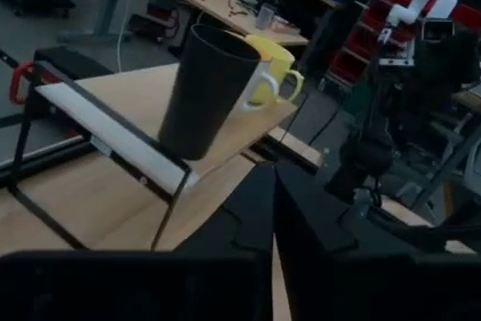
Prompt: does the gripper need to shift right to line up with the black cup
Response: no

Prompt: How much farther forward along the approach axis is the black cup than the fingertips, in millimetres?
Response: 251

